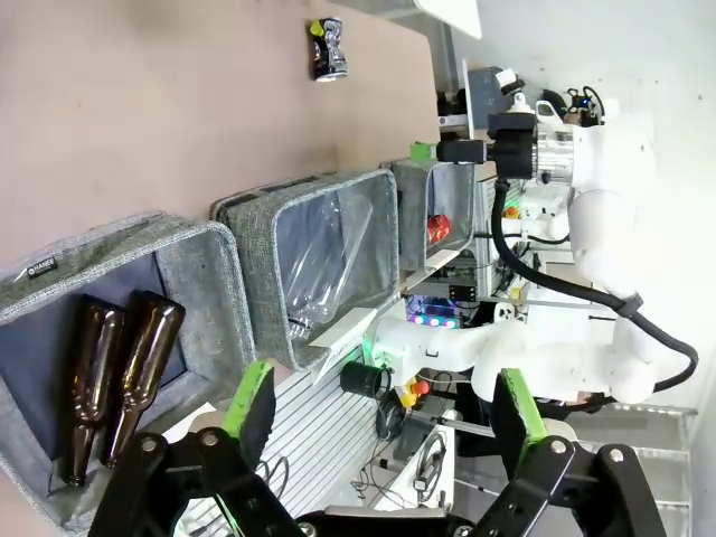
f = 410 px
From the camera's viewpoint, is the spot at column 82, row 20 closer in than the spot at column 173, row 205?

Yes

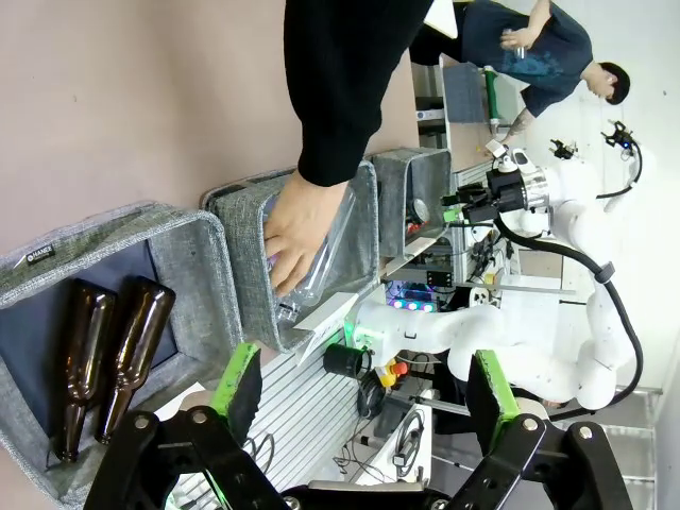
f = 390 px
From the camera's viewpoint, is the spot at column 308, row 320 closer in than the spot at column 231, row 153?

No

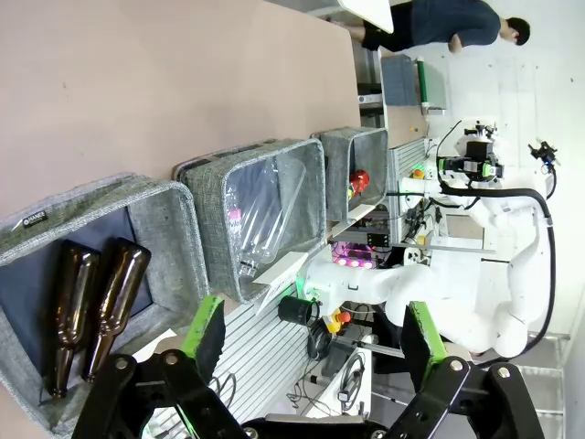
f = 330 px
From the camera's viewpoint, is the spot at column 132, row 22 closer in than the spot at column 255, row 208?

Yes

